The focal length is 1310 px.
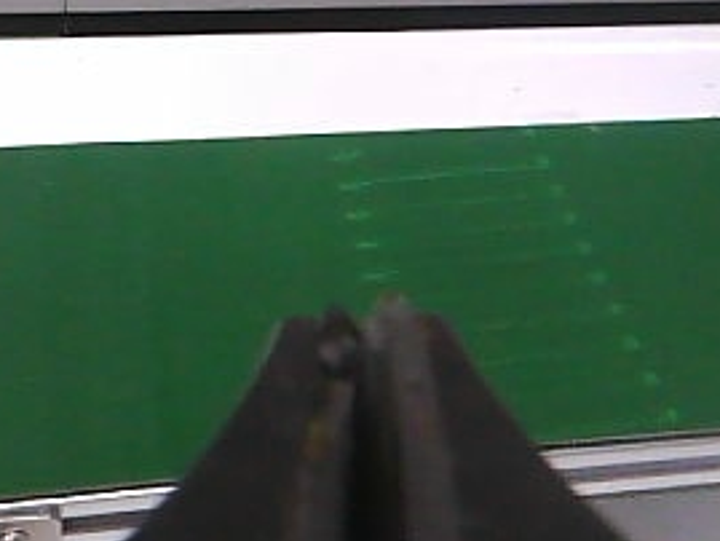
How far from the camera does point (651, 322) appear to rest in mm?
422

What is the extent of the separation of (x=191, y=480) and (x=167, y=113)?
513 mm

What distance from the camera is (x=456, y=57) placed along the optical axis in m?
0.650

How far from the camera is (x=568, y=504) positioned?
8.6 centimetres

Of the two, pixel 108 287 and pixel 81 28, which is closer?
pixel 108 287

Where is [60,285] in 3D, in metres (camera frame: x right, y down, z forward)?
(-0.093, 0.004, 0.412)

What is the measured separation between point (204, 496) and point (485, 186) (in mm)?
384

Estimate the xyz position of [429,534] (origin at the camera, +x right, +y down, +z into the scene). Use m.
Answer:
(0.004, 0.016, 0.083)

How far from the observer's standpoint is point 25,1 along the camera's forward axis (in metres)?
0.623

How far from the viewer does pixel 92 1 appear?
2.065ft

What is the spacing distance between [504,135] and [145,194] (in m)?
0.136

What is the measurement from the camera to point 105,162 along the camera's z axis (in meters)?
0.457

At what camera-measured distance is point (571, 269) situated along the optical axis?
437mm

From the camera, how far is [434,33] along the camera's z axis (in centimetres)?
66.4

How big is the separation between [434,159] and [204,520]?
0.396m

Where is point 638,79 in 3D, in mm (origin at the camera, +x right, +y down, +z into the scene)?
(140, -96, 652)

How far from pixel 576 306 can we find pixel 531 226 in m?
0.039

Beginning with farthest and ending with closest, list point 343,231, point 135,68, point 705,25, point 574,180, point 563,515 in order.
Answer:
point 705,25, point 135,68, point 574,180, point 343,231, point 563,515

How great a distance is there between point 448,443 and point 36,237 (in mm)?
353

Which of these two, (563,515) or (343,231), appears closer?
(563,515)

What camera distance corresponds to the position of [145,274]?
0.419 metres

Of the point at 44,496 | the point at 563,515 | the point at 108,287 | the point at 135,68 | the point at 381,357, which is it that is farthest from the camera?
the point at 135,68

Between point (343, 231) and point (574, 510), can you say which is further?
point (343, 231)
